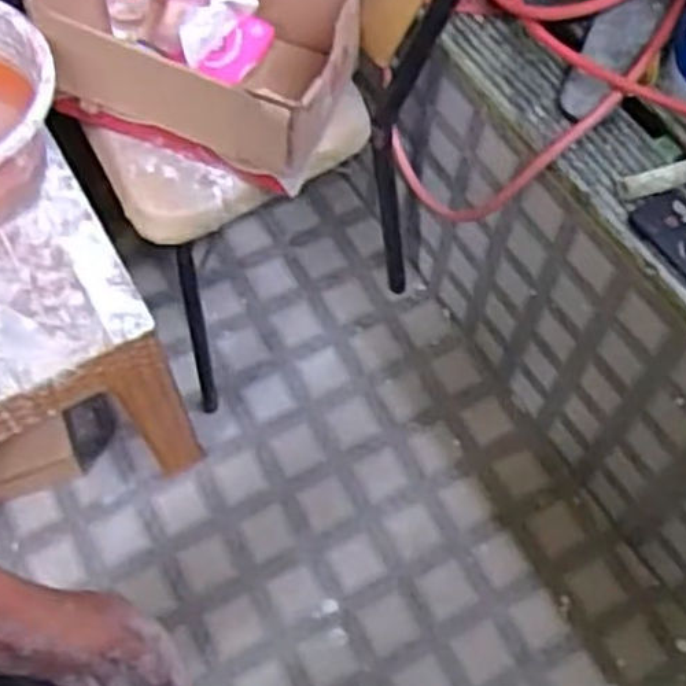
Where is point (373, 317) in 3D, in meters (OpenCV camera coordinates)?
(0.055, -0.049, 1.783)

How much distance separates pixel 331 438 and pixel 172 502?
10.71 inches

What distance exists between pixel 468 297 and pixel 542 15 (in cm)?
52.5

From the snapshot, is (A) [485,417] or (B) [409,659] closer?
(B) [409,659]

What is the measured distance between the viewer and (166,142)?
1.238 m

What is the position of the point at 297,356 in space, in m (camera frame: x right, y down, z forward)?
(-0.079, 0.019, 1.729)

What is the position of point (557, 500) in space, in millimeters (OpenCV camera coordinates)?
(338, 243, 1607)

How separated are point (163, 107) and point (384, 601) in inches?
31.91

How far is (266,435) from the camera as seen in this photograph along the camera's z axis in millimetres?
1650

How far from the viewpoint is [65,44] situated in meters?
1.143

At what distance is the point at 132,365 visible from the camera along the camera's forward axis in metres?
1.233

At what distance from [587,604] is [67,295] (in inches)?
37.45

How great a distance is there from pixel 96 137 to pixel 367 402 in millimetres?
658

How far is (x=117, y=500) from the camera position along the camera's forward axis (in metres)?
1.581

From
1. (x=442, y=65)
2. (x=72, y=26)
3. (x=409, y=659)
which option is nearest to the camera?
(x=72, y=26)

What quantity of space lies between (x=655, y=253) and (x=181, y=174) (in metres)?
0.596

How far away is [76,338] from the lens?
1.196m

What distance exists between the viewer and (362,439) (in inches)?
65.06

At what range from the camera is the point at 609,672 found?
1528mm

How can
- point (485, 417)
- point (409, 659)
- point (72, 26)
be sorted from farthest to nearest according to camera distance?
point (485, 417)
point (409, 659)
point (72, 26)

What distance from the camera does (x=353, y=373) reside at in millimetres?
1721
